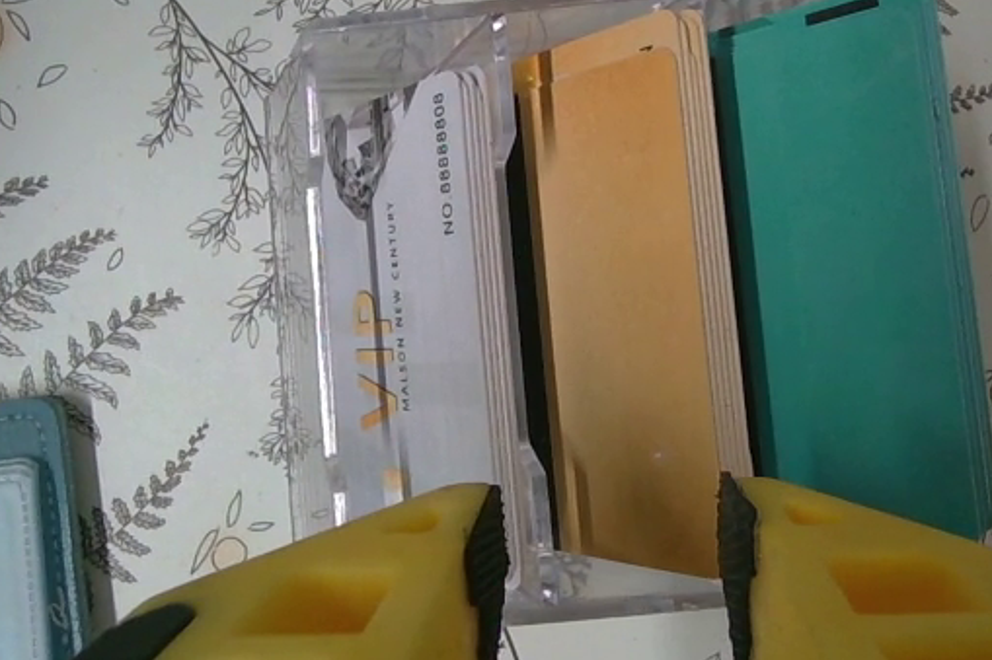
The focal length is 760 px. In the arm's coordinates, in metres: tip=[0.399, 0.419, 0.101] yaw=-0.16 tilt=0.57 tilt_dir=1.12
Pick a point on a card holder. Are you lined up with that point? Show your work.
Card holder: at (24, 542)
Going straight down, the gripper lands at: (568, 456)
Offset right in the picture ~ -0.103 m
Offset up in the picture ~ -0.019 m
Picture right, in the arm's axes = (cos(yaw), sin(yaw)) = (cos(-0.16), sin(-0.16)) = (0.987, -0.159)
Picture up, in the arm's axes = (-sin(yaw), cos(yaw)) = (0.159, 0.987)
Move = offset right * picture right + offset up * picture up = -0.103 * (0.987, -0.159) + (-0.019) * (0.159, 0.987) = (-0.105, -0.002) m
Goal = tip + move = (0.399, 0.419) + (-0.105, -0.002) = (0.294, 0.417) m
Distance to move = sqrt((-0.105)**2 + (-0.002)**2) = 0.105 m
Lined up (within 0.02 m)? 0.105 >= 0.02, so no
